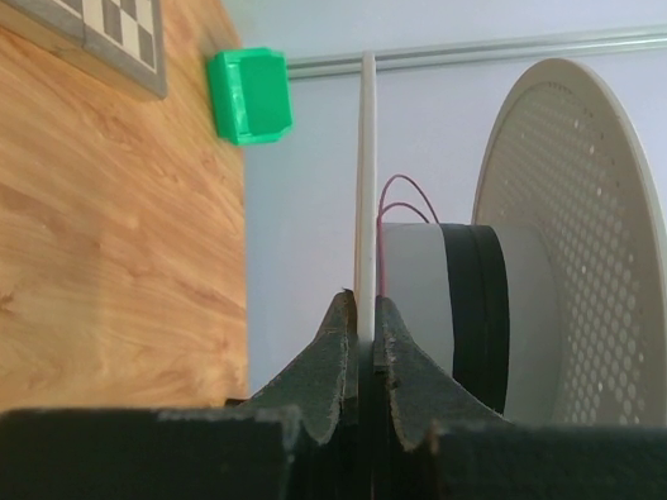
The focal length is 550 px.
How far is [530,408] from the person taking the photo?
20.2 cm

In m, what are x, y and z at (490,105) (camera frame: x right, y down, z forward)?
(0.275, -0.252, 0.936)

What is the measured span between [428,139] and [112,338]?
65.6 centimetres

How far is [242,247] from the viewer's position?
0.828 m

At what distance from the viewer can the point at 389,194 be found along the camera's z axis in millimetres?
922

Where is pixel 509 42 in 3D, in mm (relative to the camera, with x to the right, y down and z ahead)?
(306, -361, 925)

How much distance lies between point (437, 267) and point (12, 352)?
25.3 cm

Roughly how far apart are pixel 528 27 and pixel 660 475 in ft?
3.332

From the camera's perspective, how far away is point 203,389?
0.621m

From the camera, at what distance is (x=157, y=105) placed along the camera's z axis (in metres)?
0.556

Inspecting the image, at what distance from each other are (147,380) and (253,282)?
404mm

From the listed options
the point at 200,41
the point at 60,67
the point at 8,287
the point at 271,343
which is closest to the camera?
the point at 8,287

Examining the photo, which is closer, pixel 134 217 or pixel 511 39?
pixel 134 217

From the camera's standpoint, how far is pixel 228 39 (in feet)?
2.734

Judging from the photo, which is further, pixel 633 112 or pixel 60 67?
pixel 633 112

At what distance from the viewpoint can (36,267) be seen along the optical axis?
35.3 cm

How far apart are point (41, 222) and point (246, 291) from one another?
0.528 metres

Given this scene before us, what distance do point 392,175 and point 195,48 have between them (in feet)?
1.259

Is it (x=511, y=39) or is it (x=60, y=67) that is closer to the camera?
(x=60, y=67)

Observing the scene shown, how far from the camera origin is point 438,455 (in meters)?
0.035

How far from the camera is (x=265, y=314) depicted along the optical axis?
34.36 inches

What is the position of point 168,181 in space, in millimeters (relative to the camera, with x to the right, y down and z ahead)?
(-167, -70, 570)

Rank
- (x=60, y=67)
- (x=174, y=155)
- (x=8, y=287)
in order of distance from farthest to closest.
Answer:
(x=174, y=155), (x=60, y=67), (x=8, y=287)
